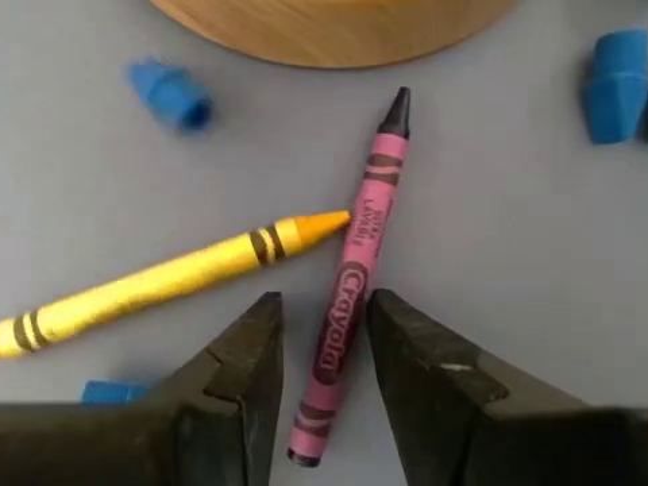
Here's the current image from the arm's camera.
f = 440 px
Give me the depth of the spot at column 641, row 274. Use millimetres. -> 111 millimetres.
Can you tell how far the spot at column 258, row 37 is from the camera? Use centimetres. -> 10.5 centimetres.
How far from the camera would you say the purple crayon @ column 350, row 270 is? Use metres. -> 0.103 metres.
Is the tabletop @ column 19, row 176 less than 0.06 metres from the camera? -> No.
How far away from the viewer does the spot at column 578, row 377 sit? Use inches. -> 4.4 inches.
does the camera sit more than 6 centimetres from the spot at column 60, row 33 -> Yes.
